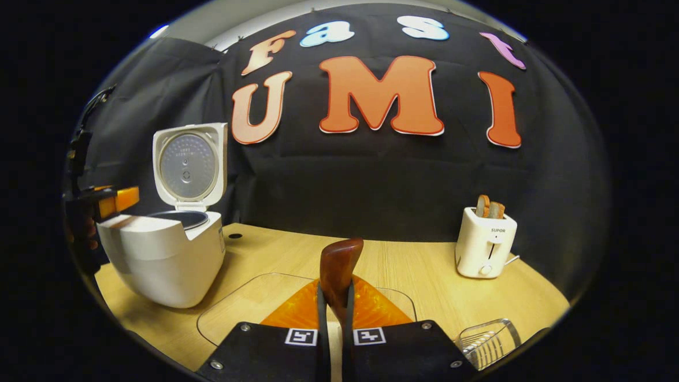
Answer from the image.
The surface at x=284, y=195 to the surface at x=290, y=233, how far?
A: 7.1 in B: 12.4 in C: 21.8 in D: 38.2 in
A
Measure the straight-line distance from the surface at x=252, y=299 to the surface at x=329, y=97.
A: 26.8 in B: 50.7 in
A
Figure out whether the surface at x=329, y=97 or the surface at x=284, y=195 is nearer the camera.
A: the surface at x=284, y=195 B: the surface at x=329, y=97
B
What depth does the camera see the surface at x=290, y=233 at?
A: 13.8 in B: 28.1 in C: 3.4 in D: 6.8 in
B
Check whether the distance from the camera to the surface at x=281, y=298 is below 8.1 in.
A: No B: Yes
A
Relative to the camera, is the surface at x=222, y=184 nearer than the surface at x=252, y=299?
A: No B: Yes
A
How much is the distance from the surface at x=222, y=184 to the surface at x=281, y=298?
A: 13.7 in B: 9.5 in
A
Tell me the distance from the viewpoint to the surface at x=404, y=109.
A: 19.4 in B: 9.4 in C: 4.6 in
A
